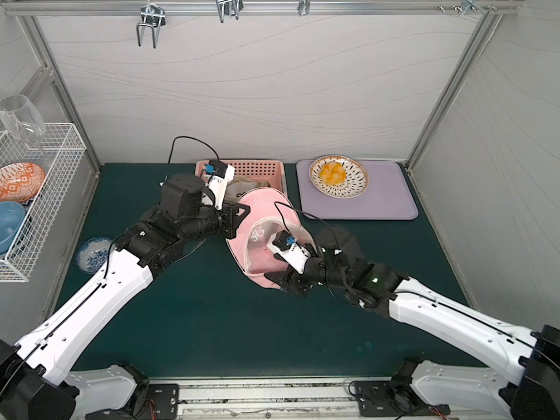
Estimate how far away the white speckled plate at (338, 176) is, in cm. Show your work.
Edge pixels: (309, 176), (367, 176)
True size ≈ 20.1 cm
Size in pixels = 367 − 309 = 58 px
Focal length ≈ 330 px
Distance from the camera = focal length × true size ÷ size in pixels = 330 × 20.1 ÷ 58 = 114.4 cm
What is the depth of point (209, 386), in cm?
78.0
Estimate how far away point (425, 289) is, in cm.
54.0
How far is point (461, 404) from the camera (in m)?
0.561
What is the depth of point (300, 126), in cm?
115.8
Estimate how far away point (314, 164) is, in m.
1.191
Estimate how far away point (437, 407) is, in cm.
74.3
